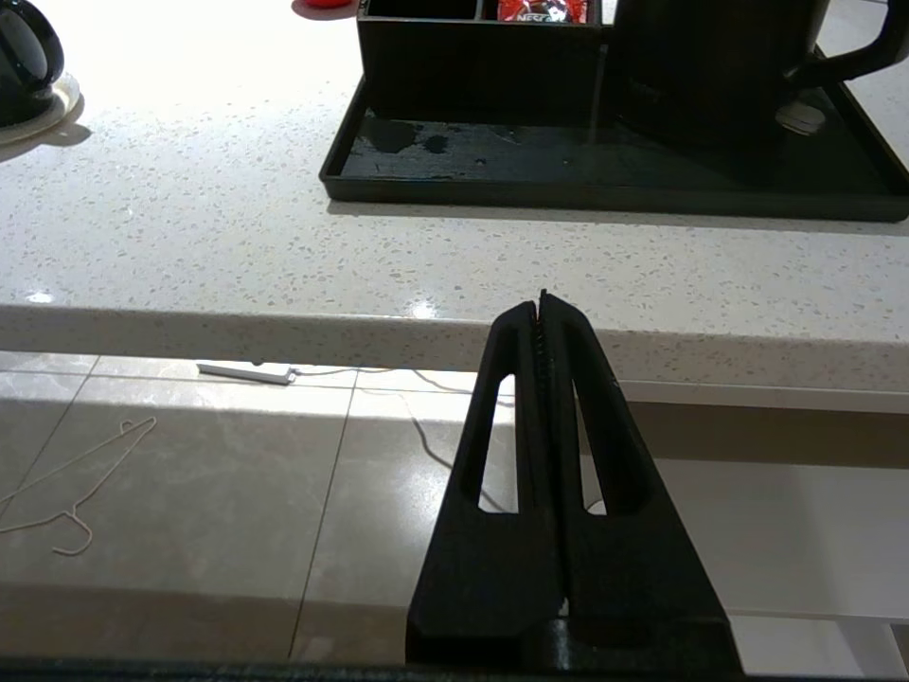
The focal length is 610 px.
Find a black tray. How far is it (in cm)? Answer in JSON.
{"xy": [619, 186], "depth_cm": 34.5}
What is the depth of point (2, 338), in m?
0.307
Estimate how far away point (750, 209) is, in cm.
35.2
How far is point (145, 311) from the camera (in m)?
0.296
